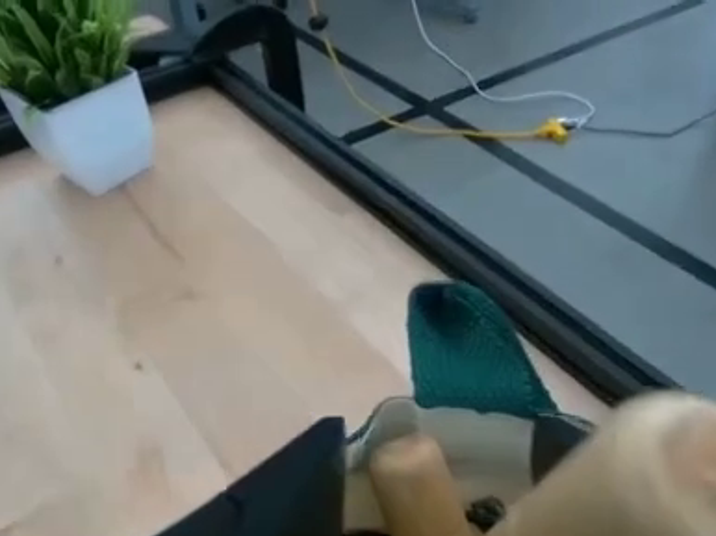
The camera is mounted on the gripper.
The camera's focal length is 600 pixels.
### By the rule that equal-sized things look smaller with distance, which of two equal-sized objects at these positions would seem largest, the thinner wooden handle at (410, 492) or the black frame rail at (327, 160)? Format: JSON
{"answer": "the thinner wooden handle"}

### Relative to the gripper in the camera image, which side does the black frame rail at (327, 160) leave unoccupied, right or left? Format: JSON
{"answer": "right"}

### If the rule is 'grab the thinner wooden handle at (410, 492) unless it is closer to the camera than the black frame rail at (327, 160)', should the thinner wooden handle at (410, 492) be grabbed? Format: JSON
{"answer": "no"}

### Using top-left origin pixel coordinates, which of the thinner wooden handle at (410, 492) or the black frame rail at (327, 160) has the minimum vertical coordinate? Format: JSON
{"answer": "the black frame rail"}

